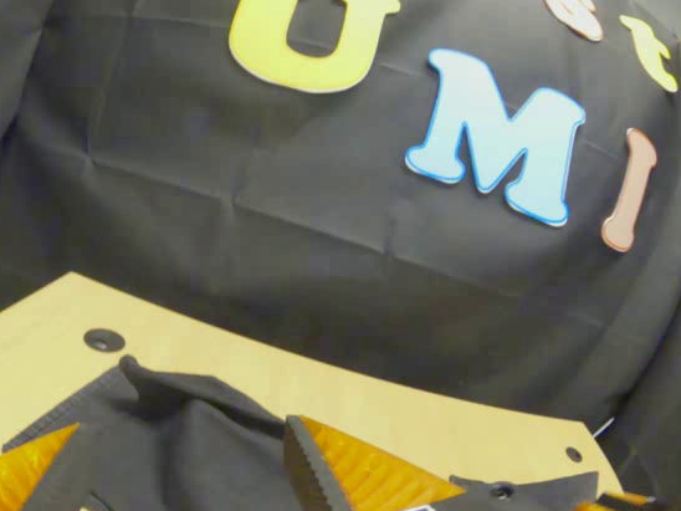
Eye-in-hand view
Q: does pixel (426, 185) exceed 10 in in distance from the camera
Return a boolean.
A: True
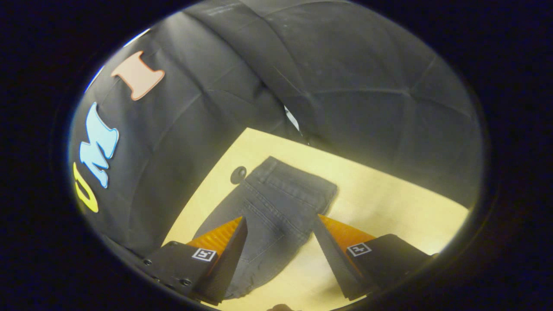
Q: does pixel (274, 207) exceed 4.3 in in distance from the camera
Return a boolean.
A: True
